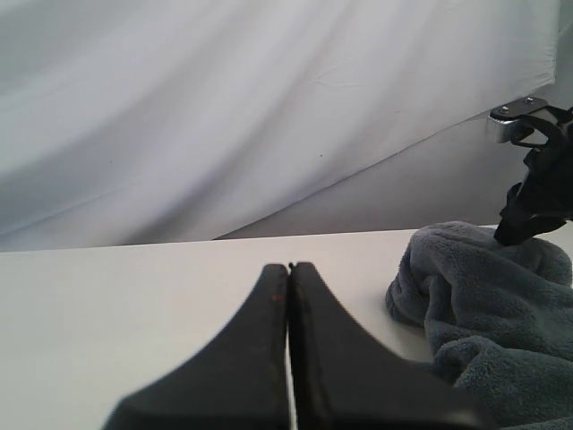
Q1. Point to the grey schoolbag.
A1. I don't see a grey schoolbag.

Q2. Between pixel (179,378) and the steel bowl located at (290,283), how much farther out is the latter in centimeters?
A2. I can't tell, because I don't see any steel bowl.

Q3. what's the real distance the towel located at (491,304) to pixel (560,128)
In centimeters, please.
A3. Measured in 3D, the distance from the towel located at (491,304) to pixel (560,128) is 12.7 cm.

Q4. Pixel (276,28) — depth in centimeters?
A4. From the viewpoint of this photo, pixel (276,28) is 61.9 cm away.

